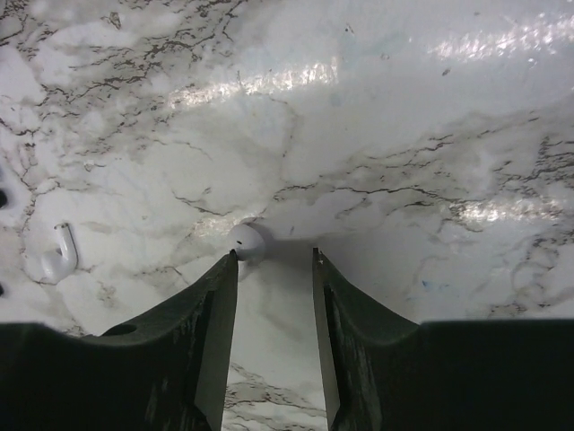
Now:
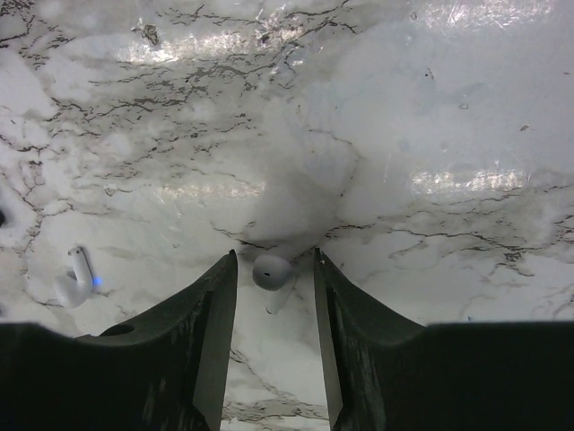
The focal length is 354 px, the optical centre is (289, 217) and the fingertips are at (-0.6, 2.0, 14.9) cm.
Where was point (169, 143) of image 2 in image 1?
[134, 117]
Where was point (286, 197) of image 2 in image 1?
[235, 162]
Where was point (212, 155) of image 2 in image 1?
[169, 126]
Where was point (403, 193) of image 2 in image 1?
[340, 149]
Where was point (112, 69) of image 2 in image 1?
[86, 54]
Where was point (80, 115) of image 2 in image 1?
[63, 98]
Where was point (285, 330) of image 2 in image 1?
[246, 302]
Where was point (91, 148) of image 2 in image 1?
[73, 127]
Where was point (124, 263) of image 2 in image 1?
[102, 237]
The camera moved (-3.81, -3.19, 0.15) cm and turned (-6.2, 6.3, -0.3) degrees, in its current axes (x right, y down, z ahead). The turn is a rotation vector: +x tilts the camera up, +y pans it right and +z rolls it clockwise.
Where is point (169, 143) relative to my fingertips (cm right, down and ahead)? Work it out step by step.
Match in image 1: (134, 117)
Lens distortion: small
Without the rotation = (134, 117) rotated by (6.2, -6.3, 0.3) degrees = (78, 66)
Disparity in x = 78 - 169 = -91 px
Pixels from centre = 78 - 289 = -211 px
Depth = (focal length * move right - pixels from centre * move ahead) / disparity = (354 * (-3.81) - (-211) * 0.15) / (-91) = (-1348.74 - (-31.65)) / (-91) = -1317.09 / (-91) = 14.5 cm
Right of the camera = (x - centre x) * depth / focal length = (169 - 289) * 14.5 / 354 = -4.9 cm
Down from the camera = (y - centre y) * depth / focal length = (143 - 217) * 14.5 / 354 = -3.0 cm
Offset = (right, down, depth) - fingertips = (-4.9, -3.0, 14.5) - (-0.6, 2.0, 14.9) = (-4.3, -5.0, -0.4) cm
Between the fingers? no
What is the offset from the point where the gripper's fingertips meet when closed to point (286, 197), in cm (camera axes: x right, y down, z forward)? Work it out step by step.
Match in image 1: (235, 162)
Lens distortion: small
Without the rotation = (235, 162) rotated by (6.2, -6.3, 0.3) degrees = (193, 120)
Disparity in x = 193 - 286 = -93 px
Pixels from centre = 193 - 289 = -96 px
Depth = (focal length * move right - pixels from centre * move ahead) / disparity = (354 * (-3.81) - (-96) * 0.15) / (-93) = (-1348.74 - (-14.4)) / (-93) = -1334.34 / (-93) = 14.3 cm
Right of the camera = (x - centre x) * depth / focal length = (286 - 289) * 14.3 / 354 = -0.1 cm
Down from the camera = (y - centre y) * depth / focal length = (197 - 217) * 14.3 / 354 = -0.8 cm
Offset = (right, down, depth) - fingertips = (-0.1, -0.8, 14.3) - (-0.6, 2.0, 14.9) = (0.5, -2.8, -0.6) cm
Between the fingers? no
